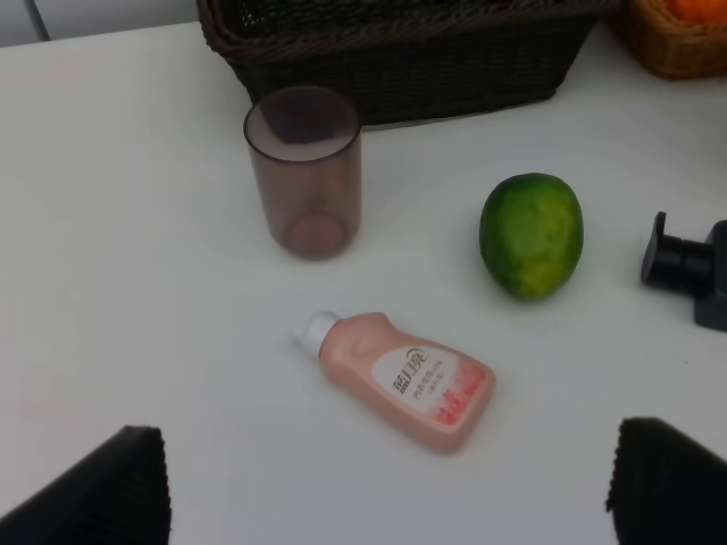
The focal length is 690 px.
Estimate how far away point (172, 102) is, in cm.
56.0
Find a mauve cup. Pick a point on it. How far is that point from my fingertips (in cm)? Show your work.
Where the fingertips would meet: at (388, 445), depth ≈ 12.4 cm
Mauve cup: at (303, 170), depth ≈ 38.8 cm
Ahead = object depth - fingertip depth = 38.8 - 12.4 = 26.4 cm
Right of the fingertips ≈ -4.0 cm
Down from the fingertips ≈ -9.0 cm
Total distance = √(ahead² + right² + down²) = √(26.4² + (-4.0)² + (-9.0)²) = 28.2 cm
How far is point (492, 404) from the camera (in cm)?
40.3
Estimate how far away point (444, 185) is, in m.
0.51
